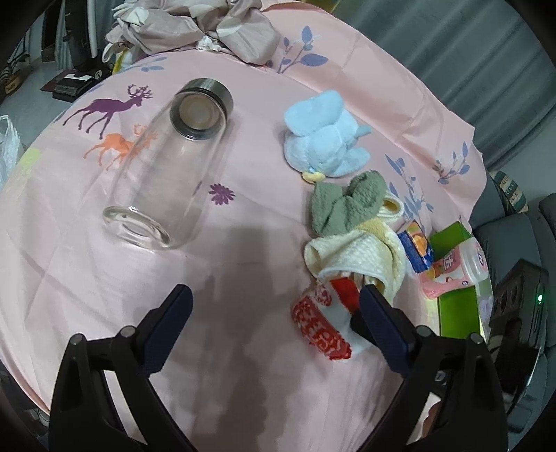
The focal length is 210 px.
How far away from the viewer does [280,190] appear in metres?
0.224

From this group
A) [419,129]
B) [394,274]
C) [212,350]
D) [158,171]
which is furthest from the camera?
[419,129]

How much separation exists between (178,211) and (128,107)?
6.52 inches

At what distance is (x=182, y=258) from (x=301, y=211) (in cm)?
12.8

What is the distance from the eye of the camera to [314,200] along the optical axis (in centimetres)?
20.0

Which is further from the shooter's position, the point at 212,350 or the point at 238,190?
the point at 238,190

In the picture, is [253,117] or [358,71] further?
[358,71]

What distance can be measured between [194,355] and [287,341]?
73 millimetres

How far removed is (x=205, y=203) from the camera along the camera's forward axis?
0.591 feet

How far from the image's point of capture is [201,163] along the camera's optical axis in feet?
0.643

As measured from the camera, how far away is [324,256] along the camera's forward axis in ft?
0.579

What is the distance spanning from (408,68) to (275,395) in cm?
115.1

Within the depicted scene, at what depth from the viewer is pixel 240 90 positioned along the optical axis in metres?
0.285

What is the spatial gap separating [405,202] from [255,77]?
0.364 metres

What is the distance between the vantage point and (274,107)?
0.979 feet

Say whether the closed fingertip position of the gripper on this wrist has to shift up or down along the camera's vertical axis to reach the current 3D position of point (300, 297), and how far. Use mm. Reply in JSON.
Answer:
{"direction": "down", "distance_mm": 25}

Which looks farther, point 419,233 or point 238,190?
point 419,233

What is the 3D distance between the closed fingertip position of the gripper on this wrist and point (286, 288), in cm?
4.9

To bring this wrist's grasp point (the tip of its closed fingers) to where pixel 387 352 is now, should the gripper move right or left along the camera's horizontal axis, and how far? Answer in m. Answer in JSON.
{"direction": "right", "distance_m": 0.046}

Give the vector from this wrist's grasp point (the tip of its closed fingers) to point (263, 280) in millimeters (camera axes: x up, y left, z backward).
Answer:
(-9, 12, -40)

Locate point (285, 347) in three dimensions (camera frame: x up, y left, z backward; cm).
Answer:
(-9.5, -0.5, -15.0)

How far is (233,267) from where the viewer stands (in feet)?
0.541

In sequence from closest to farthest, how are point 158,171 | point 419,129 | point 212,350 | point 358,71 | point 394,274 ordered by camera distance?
point 212,350
point 158,171
point 394,274
point 358,71
point 419,129

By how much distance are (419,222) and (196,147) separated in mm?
382

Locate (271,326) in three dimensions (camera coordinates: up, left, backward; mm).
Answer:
(-77, 6, -155)

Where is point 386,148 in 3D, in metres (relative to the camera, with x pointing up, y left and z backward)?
(0.181, -0.248, -0.423)

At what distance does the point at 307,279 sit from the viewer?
18.8 cm
